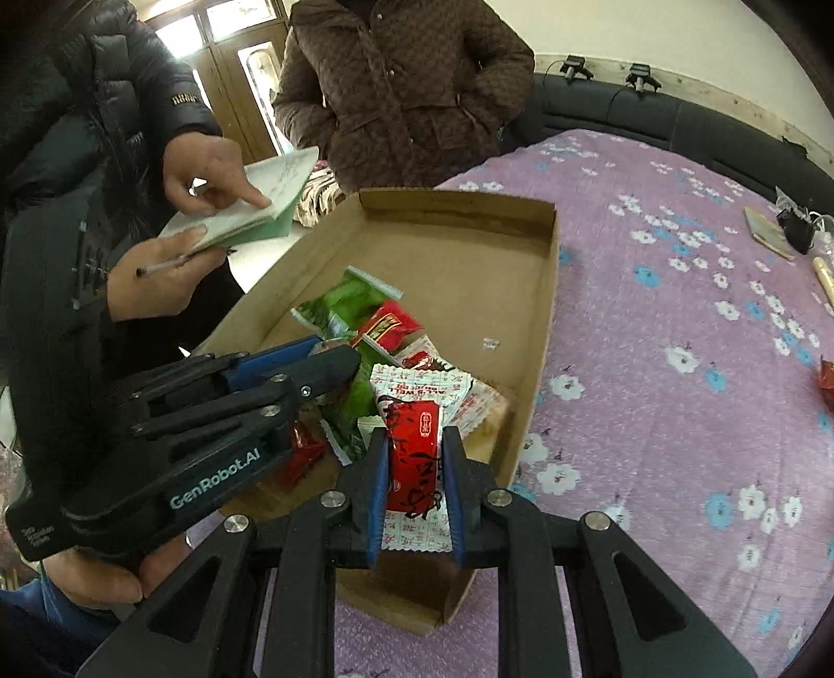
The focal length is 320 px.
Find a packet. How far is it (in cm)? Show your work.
Position in the image: (340, 312)
Opposite edges: (312, 330), (380, 280)
Size in pixels = sqrt((380 - 312)^2 + (330 - 280)^2) = 84 px
Real size ≈ 5.5 cm
Depth = focal length * real size / size in pixels = 320 * 5.5 / 84 = 21.0 cm
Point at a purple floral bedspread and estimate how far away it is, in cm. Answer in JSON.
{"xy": [682, 418], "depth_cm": 14.1}
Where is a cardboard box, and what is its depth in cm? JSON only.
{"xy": [473, 262], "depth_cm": 25.6}
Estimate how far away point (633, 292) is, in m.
0.21
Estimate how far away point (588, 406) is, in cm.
16.4
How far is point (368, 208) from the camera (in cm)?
31.6
